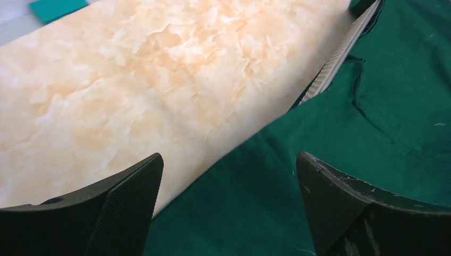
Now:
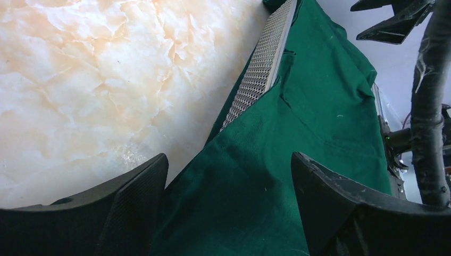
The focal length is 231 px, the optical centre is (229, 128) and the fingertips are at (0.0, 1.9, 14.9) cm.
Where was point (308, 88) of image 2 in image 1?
[393, 93]
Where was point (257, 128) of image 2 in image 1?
[295, 128]
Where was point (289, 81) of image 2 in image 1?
[364, 87]
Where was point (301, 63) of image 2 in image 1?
[385, 68]
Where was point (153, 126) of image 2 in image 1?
[227, 123]
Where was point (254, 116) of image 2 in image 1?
[293, 118]
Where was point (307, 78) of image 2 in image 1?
[391, 83]
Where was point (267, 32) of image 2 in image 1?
[345, 39]
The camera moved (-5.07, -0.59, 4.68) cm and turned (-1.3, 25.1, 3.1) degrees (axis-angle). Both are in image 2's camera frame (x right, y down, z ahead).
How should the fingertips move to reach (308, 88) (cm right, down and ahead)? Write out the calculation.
Match in image 1: (393, 93)
Lens distortion: small
With the camera's turn undone = (393, 93) rotated by (1.3, -25.1, -3.1) degrees = (269, 89)
Disparity in x = 269 - 308 = -39 px
Pixels from centre = 269 - 229 = 40 px
Depth = (focal length · move right - pixels from centre · move ahead) / disparity = (231 · (-5.07) - 40 · 4.68) / (-39) = (-1171.17 - 187.2) / (-39) = -1358.37 / (-39) = 34.8 cm
Right of the camera ≈ 12.1 cm
Down from the camera ≈ -6.0 cm
Offset = (right, down, depth) - fingertips = (12.1, -6.0, 34.8) - (0.0, 1.9, 14.9) = (12.1, -7.9, 19.9) cm
Would closing now pinch that exact spot? no
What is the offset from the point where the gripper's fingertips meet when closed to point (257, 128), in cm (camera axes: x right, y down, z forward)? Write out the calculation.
Match in image 1: (295, 128)
Lens distortion: small
With the camera's turn undone = (295, 128) rotated by (1.3, -25.1, -3.1) degrees = (192, 122)
Disparity in x = 192 - 257 = -65 px
Pixels from centre = 192 - 229 = -37 px
Depth = (focal length · move right - pixels from centre · move ahead) / disparity = (231 · (-5.07) - (-37) · 4.68) / (-65) = (-1171.17 - (-173.16)) / (-65) = -998.01 / (-65) = 15.4 cm
Right of the camera = (x - centre x) · depth / focal length = (257 - 229) · 15.4 / 231 = 1.9 cm
Down from the camera = (y - centre y) · depth / focal length = (128 - 128) · 15.4 / 231 = 0.0 cm
Offset = (right, down, depth) - fingertips = (1.9, 0.0, 15.4) - (0.0, 1.9, 14.9) = (1.9, -1.9, 0.5) cm
Would closing now pinch that exact spot? no
